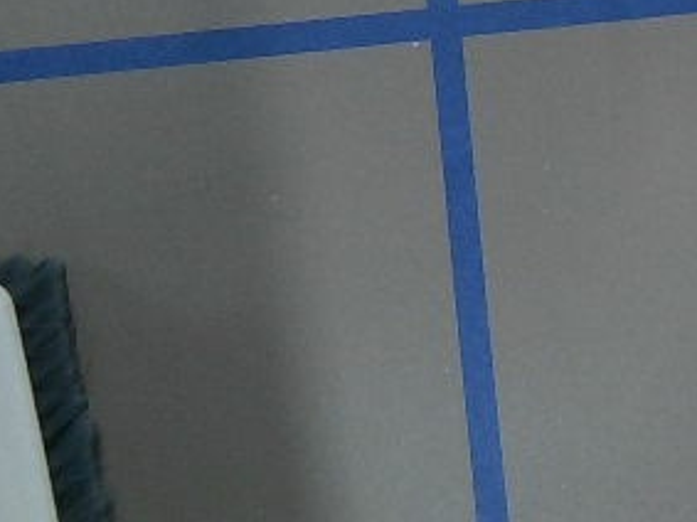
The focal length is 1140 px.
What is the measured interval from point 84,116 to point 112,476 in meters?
0.113

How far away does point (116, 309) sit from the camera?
0.369 m

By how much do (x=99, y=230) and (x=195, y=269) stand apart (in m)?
0.032

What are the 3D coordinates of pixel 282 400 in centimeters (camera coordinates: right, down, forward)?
(-2.0, 4.3, 36.7)

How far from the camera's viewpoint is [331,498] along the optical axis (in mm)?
369

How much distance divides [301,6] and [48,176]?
0.095 meters

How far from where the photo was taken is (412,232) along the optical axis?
35.9 centimetres

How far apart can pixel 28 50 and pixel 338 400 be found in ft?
0.480

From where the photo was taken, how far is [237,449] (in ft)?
1.214

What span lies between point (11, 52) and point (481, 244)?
15.9 centimetres

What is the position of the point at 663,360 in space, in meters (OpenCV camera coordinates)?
(0.099, 0.032, 0.355)

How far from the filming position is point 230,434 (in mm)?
370

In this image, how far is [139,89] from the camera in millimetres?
362

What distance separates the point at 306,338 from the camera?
1.197 ft

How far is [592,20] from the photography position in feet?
1.139

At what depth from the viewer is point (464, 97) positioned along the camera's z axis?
0.353 meters

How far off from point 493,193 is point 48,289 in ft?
0.465

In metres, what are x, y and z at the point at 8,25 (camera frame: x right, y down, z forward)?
(-0.106, -0.074, 0.363)
